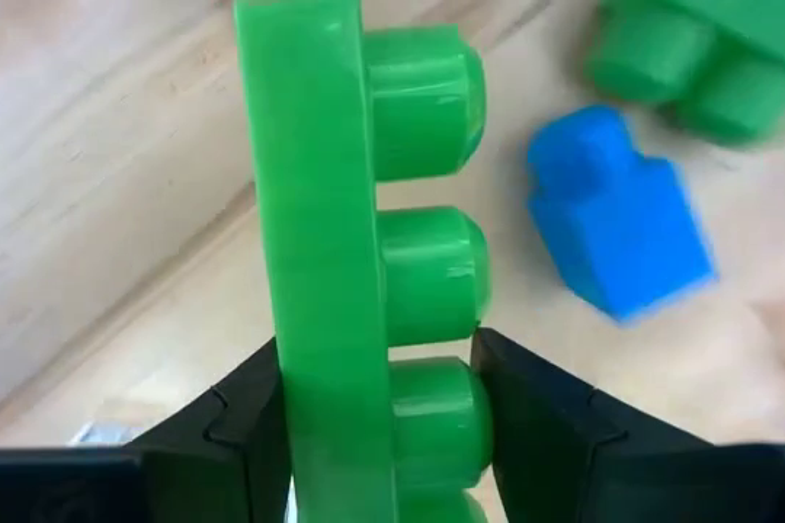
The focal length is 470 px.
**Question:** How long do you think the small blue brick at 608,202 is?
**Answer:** About 6.1 centimeters

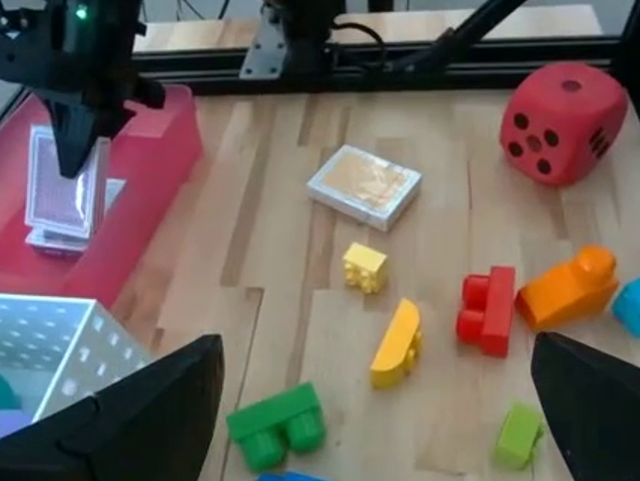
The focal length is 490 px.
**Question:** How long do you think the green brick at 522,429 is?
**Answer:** About 4.2 centimeters

